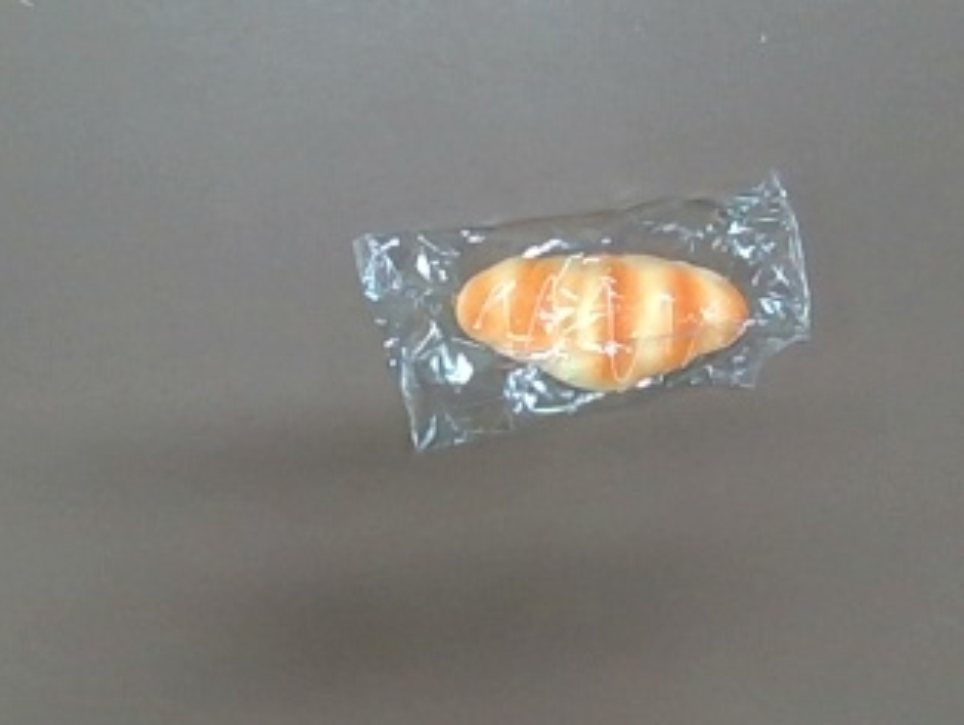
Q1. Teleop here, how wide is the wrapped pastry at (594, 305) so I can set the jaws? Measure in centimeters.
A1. 8.9 cm

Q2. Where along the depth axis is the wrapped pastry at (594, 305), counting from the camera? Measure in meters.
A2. 0.551 m

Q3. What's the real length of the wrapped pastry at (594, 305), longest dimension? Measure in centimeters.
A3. 19.9 cm

